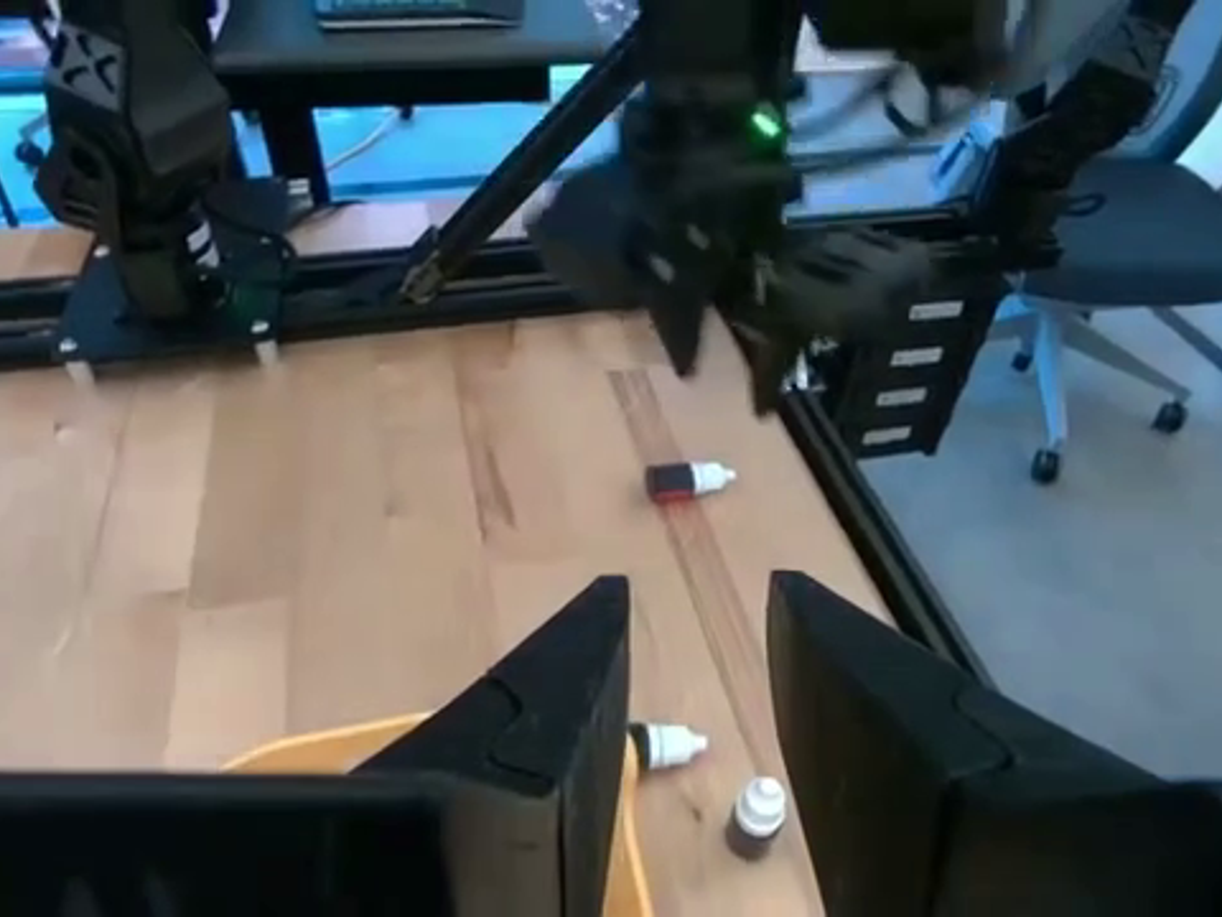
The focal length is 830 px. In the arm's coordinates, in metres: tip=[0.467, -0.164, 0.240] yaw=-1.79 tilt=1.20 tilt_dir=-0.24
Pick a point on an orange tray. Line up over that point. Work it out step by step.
Orange tray: pixel (322, 752)
Spot straight below the gripper: below the picture
Gap right in the picture: about -0.100 m
Gap up in the picture: about 0.068 m
Picture right, in the arm's axes = (cos(yaw), sin(yaw)) = (cos(-1.79), sin(-1.79)) = (-0.217, -0.976)
Picture up, in the arm's axes = (-sin(yaw), cos(yaw)) = (0.976, -0.217)
Move = gap right * picture right + gap up * picture up = -0.100 * (-0.217, -0.976) + 0.068 * (0.976, -0.217) = (0.088, 0.083) m
Goal = tip + move = (0.467, -0.164) + (0.088, 0.083) = (0.555, -0.081) m
Distance to move = sqrt(0.088^2 + 0.083^2) = 0.121 m
Lined up before moving (within 0.02 m)? 0.121 >= 0.02, so no
